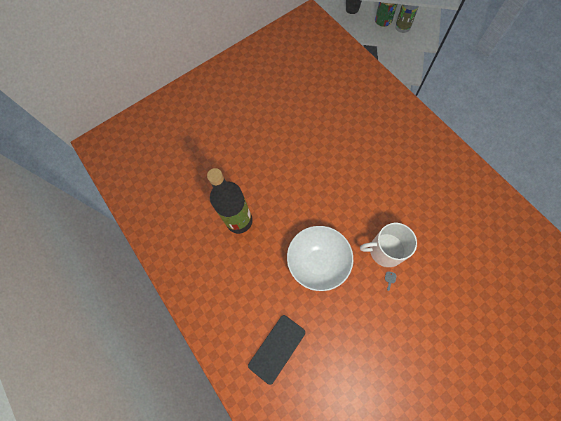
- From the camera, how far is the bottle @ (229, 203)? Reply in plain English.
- Depth: 76.6 cm.
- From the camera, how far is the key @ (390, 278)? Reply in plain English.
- Depth: 89.4 cm.
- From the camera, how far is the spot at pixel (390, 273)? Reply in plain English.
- Depth: 89.9 cm.
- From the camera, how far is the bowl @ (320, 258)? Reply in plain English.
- Depth: 92.0 cm.
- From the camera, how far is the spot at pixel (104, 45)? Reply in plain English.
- Depth: 91.2 cm.
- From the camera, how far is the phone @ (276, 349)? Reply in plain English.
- Depth: 84.7 cm.
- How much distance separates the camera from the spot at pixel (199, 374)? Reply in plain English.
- Its depth is about 133.8 cm.
